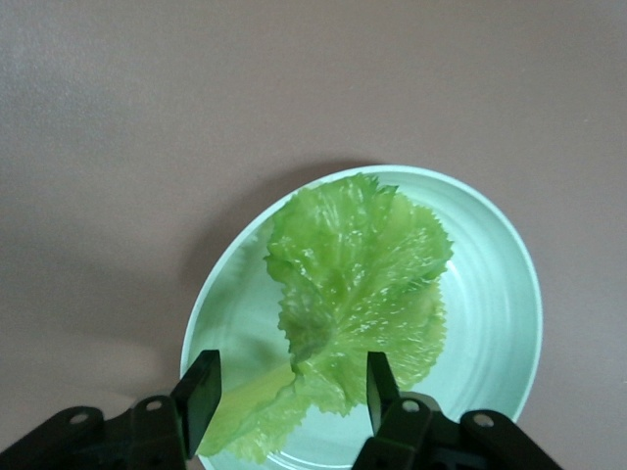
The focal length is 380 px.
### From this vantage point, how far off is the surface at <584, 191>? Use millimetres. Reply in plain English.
243mm, roughly.

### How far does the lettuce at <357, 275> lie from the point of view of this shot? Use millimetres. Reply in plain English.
It's 189mm away.

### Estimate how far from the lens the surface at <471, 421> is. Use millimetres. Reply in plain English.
104mm, roughly.

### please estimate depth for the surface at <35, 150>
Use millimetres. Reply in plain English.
162mm or so.

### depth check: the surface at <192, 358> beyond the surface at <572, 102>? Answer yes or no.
No.

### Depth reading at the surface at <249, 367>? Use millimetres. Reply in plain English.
194mm or so.

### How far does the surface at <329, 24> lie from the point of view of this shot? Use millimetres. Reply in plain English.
About 187mm.

